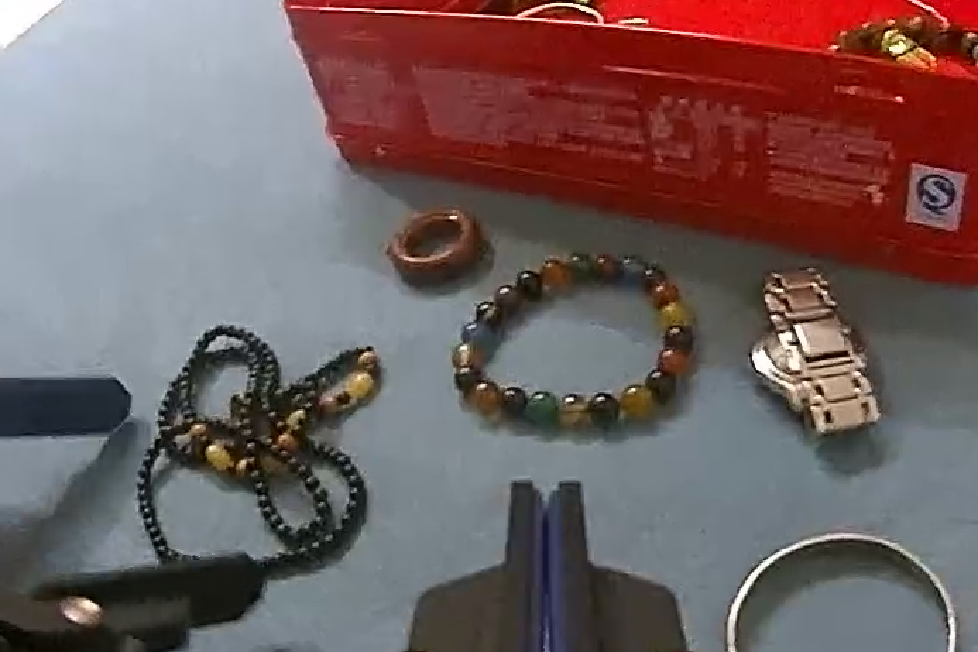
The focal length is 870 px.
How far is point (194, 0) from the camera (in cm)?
49.5
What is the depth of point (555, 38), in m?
0.236
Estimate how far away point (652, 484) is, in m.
0.203
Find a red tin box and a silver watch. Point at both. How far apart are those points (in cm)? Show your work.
Red tin box: at (682, 139), depth ≈ 24.1 cm
Silver watch: at (816, 371), depth ≈ 20.3 cm
Offset in the image plane ≈ 6.9 cm
Depth offset = 24.1 - 20.3 = 3.8 cm
Distance = √(offset in the image plane² + depth offset²) = √(6.9² + 3.8²) = 7.9 cm
